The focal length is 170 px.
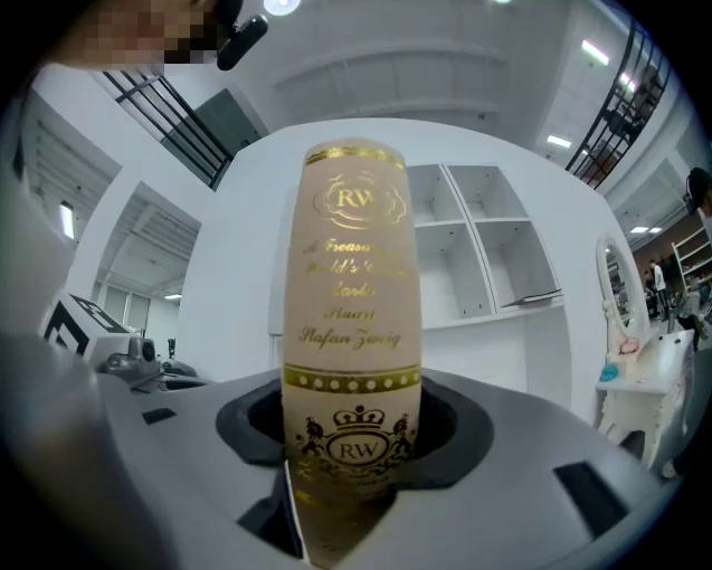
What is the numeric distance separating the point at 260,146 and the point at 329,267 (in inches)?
105.58

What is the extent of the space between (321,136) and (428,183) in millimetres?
1361

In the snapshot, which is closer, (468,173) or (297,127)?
(468,173)

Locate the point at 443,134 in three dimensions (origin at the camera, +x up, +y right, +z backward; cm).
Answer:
(120.3, 70.3, -99.1)

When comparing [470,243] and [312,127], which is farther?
[312,127]

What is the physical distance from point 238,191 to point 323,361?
1.965m

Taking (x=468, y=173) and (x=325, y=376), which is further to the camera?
(x=468, y=173)

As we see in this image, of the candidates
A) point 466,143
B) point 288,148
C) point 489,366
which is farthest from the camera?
point 288,148

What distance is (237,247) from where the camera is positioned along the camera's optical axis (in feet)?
3.445

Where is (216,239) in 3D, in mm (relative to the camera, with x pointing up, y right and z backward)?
(384, -1198, -1178)

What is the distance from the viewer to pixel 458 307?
622 millimetres

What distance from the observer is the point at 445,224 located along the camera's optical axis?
0.500m

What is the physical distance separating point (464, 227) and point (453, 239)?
0.088 meters

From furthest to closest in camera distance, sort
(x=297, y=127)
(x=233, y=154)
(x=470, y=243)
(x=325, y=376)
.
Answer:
(x=233, y=154)
(x=297, y=127)
(x=470, y=243)
(x=325, y=376)

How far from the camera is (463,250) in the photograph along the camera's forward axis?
1.757ft

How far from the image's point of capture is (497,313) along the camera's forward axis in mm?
390

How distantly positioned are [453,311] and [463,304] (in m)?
0.061

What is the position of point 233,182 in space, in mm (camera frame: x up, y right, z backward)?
(1145, -1382, -1469)

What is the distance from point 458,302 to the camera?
0.618m

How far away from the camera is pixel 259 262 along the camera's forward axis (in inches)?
37.07

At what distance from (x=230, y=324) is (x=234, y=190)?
141.9cm

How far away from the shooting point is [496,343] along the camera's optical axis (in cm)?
55.6

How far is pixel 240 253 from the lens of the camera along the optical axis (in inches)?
40.14
